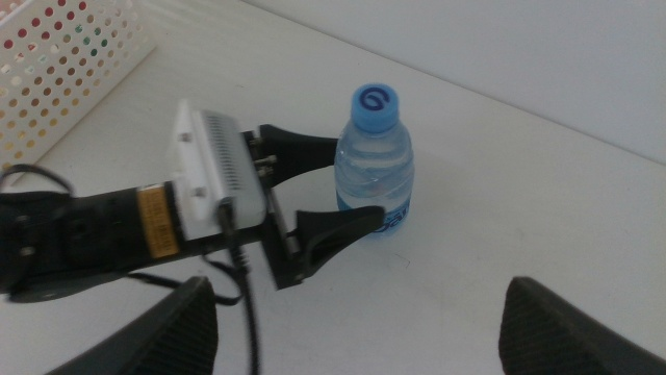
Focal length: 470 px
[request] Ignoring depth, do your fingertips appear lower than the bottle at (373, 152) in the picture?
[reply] Yes.
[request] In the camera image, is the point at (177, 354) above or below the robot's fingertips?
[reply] Below.
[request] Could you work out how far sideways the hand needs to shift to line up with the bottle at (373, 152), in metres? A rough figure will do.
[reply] Right: 0.02 metres.
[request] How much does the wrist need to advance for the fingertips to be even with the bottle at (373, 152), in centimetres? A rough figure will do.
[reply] 22 centimetres.
